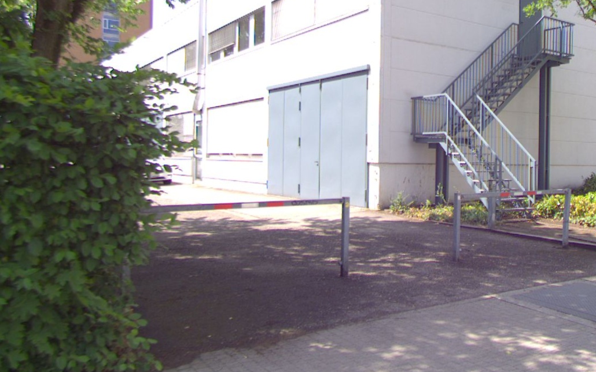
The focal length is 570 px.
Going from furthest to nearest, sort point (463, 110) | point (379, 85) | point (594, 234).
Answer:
point (463, 110), point (379, 85), point (594, 234)

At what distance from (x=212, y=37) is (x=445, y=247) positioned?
722 inches

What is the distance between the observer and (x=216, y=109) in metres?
23.9

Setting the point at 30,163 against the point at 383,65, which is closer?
the point at 30,163

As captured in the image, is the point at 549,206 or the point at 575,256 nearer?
the point at 575,256

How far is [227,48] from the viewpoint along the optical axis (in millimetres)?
25172

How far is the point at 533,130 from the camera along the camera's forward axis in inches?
641

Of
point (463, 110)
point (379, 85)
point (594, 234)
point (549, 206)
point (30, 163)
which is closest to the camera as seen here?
point (30, 163)

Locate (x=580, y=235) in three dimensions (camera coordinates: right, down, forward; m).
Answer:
(5.05, 0.87, 9.70)

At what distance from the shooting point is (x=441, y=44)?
1446 cm

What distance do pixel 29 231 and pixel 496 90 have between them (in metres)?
14.1

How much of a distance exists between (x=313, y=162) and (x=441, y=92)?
4.81 metres

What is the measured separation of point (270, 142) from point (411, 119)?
20.2 feet

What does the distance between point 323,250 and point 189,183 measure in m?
19.1

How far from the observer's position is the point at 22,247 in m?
3.60

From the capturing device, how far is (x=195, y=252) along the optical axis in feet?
26.3

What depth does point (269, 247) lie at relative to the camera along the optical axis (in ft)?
27.9

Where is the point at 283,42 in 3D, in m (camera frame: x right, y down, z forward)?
(-0.41, -4.35, 18.22)

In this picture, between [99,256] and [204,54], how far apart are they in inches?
715

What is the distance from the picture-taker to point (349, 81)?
14.8 metres

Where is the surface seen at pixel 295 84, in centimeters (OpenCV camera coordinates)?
(-4, -295, 1741)

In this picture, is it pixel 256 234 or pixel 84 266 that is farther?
pixel 256 234

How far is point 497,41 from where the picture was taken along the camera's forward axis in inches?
607
